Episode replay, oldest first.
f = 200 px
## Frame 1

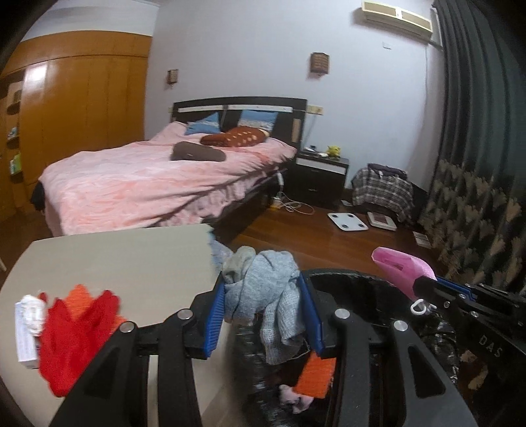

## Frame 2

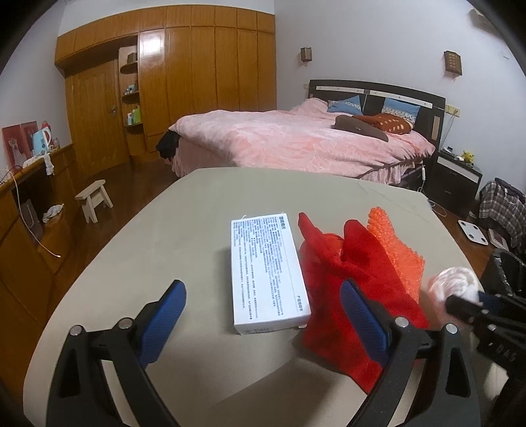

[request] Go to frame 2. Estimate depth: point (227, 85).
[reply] Point (227, 85) sits about 2.6 m away.
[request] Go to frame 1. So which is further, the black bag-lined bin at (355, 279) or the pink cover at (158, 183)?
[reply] The pink cover is the more distant one.
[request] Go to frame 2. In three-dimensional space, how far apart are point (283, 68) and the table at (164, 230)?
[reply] Close to 3.6 m.
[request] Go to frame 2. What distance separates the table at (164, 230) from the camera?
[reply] Roughly 0.3 m from the viewpoint.
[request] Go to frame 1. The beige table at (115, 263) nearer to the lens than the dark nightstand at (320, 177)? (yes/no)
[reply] Yes.
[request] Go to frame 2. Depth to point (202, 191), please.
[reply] Somewhere near 0.4 m.
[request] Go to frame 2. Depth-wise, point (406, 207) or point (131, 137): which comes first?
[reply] The nearer one is point (406, 207).
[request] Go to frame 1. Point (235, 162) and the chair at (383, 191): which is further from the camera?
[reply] The chair at (383, 191) is further.
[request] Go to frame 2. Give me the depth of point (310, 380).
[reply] It's 0.1 m away.
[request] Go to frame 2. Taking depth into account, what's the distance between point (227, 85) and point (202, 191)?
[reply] It's about 3.1 m.
